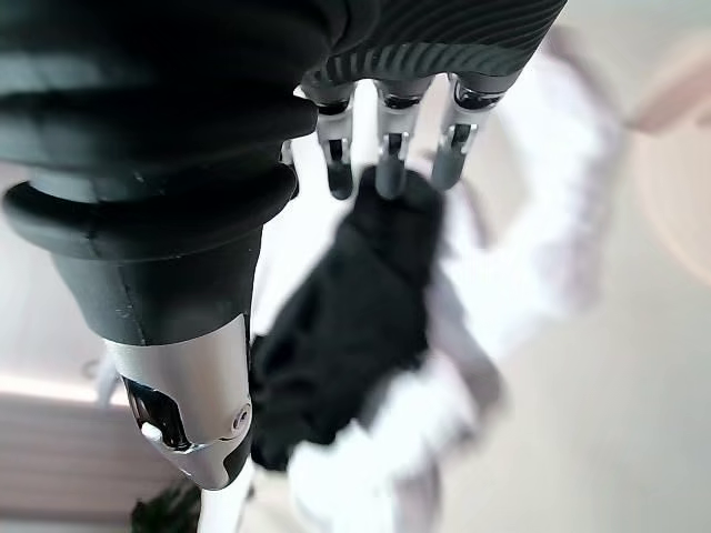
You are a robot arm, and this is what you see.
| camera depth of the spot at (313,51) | 6.0 cm |
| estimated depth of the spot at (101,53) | 4.3 cm |
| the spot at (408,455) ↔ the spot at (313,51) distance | 30.1 cm |
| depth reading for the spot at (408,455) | 29.1 cm |
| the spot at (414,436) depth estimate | 28.4 cm |
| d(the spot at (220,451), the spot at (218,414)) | 2.7 cm |
